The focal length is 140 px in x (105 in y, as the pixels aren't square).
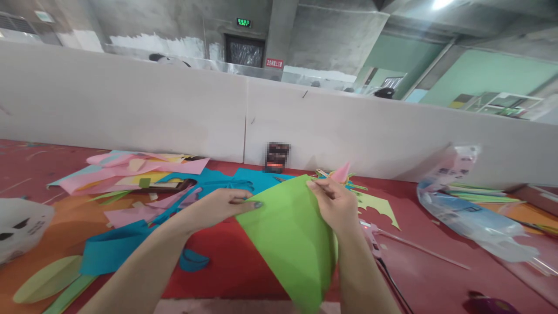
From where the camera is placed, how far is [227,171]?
55.4cm

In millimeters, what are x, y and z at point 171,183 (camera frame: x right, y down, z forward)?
(-316, 114, 428)

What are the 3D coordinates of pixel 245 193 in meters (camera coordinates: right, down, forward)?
(-0.046, 0.083, 0.233)

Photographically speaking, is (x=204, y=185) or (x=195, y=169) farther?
(x=195, y=169)

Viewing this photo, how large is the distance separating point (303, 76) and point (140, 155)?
2.847 m

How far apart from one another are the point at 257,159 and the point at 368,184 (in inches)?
19.81

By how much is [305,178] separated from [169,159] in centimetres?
53.8

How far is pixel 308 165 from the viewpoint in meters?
0.604

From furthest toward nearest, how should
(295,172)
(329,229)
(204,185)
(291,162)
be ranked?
(295,172) → (291,162) → (204,185) → (329,229)

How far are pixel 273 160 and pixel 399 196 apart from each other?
1.805ft

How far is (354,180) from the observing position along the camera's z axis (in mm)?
623

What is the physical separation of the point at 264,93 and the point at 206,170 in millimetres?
404

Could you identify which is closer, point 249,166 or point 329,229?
point 329,229

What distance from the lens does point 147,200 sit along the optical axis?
0.386 m

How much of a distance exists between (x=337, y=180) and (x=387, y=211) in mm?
219

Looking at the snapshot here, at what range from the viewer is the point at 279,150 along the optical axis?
1.782ft

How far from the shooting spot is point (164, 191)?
0.417 m

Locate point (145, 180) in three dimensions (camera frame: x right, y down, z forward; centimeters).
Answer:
(-33.7, 8.3, 36.4)

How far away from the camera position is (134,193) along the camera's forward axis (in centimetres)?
40.6

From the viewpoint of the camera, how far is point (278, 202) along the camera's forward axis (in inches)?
8.98

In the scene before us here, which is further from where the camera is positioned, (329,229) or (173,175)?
(173,175)

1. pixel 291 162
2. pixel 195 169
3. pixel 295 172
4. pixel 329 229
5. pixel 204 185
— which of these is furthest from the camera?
pixel 295 172

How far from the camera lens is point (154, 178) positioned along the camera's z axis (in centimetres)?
42.5
